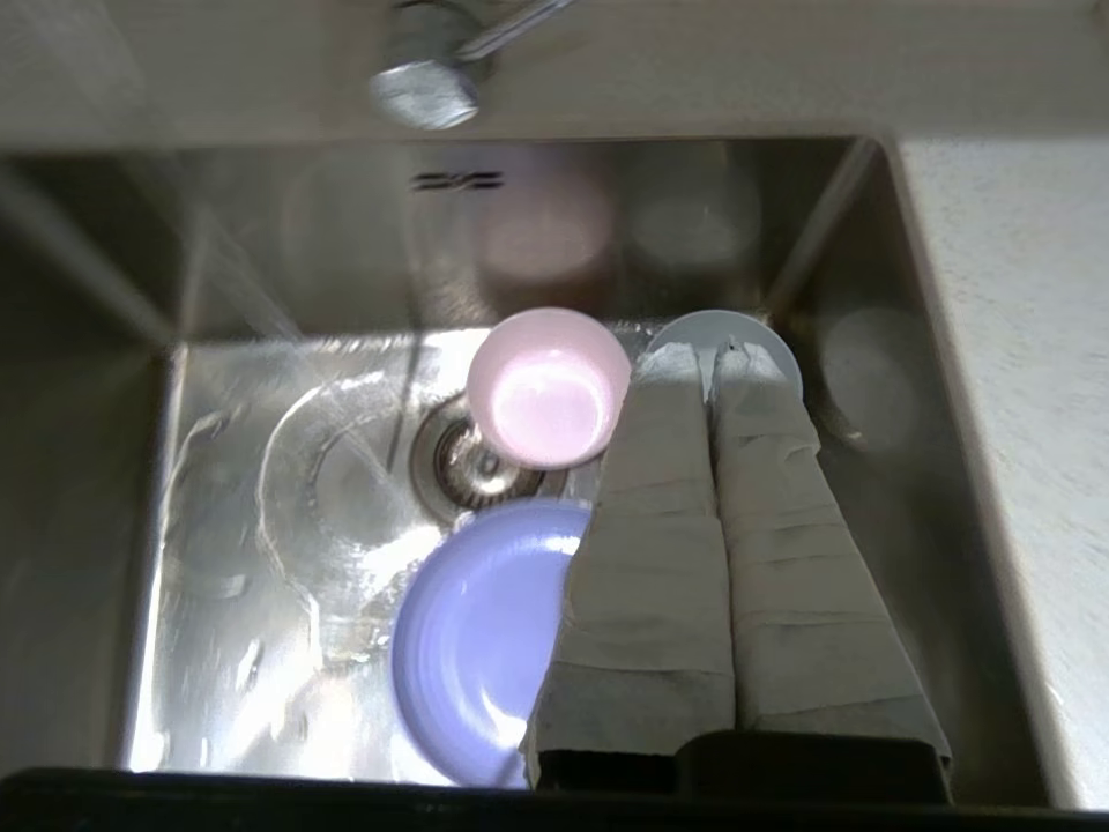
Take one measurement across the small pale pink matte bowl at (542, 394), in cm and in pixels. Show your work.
True span ≈ 12.3 cm
Edge pixels: (521, 463), (569, 310)
Span in the image = sqrt((569 - 521)^2 + (463 - 310)^2) = 160 px
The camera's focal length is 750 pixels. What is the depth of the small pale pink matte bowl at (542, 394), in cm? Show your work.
Depth = focal length * true span / span in the image = 750 * 12.3 / 160 = 57.7 cm
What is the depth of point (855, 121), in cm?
44.5
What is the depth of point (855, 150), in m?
0.453
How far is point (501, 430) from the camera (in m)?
0.560
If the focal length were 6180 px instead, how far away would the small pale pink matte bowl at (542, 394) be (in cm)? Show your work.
Depth = focal length * true span / span in the image = 6180 * 12.3 / 160 = 475.1 cm
